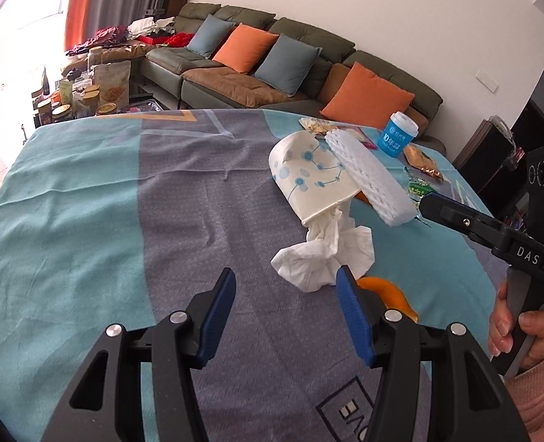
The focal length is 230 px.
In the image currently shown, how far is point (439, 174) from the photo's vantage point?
1.317ft

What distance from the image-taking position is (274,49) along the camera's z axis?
1274 millimetres

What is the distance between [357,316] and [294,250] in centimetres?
7.7

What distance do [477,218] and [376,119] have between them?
1.223 meters

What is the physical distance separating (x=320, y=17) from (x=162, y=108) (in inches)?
59.07

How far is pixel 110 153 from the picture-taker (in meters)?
0.181

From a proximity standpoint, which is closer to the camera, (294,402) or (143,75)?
(294,402)

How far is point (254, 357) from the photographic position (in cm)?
12.2

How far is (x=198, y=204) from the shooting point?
0.593 feet

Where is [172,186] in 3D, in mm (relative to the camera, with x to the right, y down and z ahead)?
(-84, -28, 182)

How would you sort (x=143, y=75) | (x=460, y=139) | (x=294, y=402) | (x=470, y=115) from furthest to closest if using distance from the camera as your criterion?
(x=143, y=75)
(x=460, y=139)
(x=470, y=115)
(x=294, y=402)

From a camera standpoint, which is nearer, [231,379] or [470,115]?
[231,379]

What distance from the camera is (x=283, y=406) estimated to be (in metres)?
0.104

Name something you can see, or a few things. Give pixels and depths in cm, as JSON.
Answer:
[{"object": "tablecloth", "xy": [87, 210], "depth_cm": 13.9}, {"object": "crumpled white tissue", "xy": [323, 257], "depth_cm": 16.0}]

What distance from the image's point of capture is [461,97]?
101.6 cm

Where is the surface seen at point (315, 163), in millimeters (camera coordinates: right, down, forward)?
(39, -52, 203)

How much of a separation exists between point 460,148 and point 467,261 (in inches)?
61.03

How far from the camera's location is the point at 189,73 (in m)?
1.280
